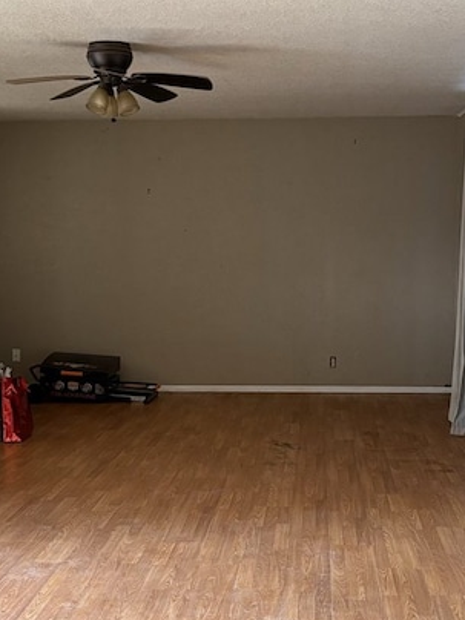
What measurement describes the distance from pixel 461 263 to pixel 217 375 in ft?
8.46

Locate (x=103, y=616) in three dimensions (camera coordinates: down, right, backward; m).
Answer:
(1.18, -0.50, -3.40)

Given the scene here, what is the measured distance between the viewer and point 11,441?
6.46m

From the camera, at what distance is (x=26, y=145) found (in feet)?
27.6

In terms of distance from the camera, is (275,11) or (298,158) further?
(298,158)

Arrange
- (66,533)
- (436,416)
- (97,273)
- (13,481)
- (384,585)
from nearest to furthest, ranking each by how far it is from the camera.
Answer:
(384,585), (66,533), (13,481), (436,416), (97,273)

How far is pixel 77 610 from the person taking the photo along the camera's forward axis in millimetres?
3468

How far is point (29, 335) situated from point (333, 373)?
2877 millimetres

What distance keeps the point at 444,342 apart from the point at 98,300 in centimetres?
320

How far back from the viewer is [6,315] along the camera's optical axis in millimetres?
8557

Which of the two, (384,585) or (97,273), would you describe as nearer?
(384,585)

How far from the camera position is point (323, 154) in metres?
8.07

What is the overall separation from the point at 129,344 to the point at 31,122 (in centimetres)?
220

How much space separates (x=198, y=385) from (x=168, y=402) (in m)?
0.52

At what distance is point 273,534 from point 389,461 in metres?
1.60

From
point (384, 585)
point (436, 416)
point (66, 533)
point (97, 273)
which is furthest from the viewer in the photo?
point (97, 273)

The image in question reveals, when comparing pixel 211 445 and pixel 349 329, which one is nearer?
pixel 211 445

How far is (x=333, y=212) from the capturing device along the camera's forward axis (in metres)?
8.10

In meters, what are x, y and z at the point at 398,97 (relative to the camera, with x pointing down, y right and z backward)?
(-1.60, 1.26, -6.88)

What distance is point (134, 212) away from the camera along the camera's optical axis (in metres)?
8.33

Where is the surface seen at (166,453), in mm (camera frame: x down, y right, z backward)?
(978, -446, -6058)

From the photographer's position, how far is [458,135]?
7.92 meters

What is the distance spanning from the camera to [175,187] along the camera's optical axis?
8.25m
